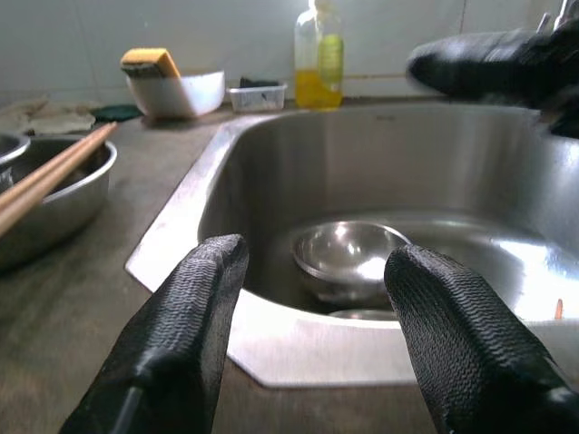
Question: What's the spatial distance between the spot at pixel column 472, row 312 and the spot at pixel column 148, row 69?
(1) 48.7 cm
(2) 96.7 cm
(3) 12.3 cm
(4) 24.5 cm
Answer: (1)

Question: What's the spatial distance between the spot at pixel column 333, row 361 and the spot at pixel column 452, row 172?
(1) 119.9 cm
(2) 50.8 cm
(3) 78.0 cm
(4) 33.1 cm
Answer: (2)

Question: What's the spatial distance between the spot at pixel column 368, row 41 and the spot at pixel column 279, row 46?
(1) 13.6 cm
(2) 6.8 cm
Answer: (1)

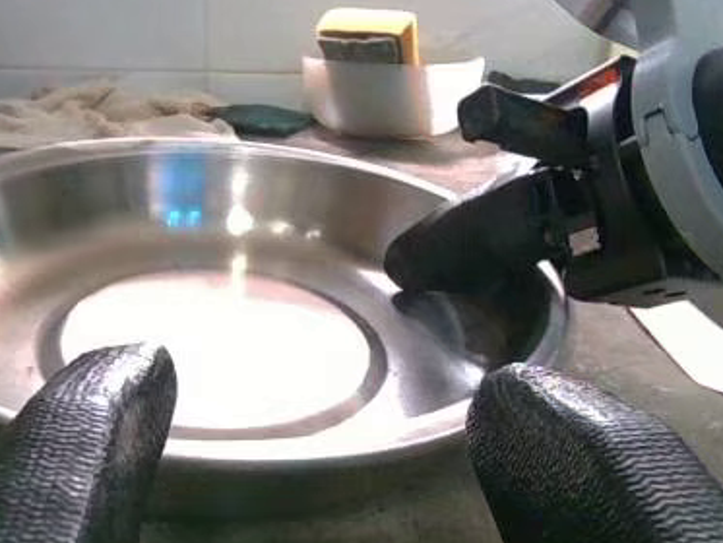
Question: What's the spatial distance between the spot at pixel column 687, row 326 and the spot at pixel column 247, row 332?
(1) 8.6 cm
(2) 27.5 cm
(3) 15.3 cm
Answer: (3)

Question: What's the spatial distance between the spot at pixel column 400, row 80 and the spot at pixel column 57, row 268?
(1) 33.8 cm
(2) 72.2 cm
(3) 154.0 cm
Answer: (1)

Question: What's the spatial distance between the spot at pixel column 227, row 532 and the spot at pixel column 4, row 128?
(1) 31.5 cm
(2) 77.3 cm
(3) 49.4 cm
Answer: (3)

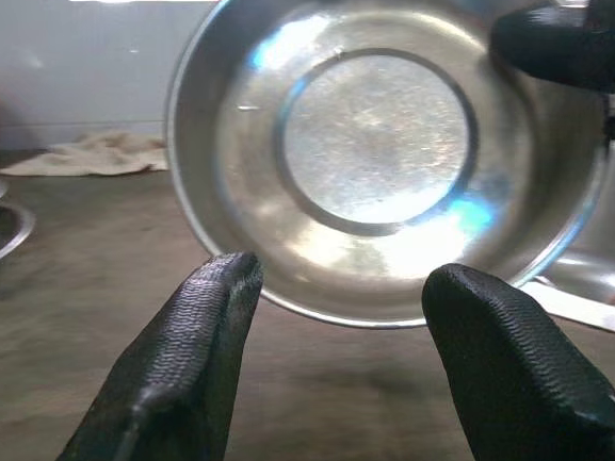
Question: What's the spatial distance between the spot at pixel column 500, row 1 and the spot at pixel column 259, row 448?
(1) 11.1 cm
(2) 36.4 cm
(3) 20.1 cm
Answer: (3)

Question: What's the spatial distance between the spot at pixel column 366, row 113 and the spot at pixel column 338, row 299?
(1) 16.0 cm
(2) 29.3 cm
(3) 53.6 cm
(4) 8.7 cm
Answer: (4)

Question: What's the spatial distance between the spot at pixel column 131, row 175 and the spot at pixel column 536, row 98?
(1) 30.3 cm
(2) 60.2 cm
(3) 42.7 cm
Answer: (3)

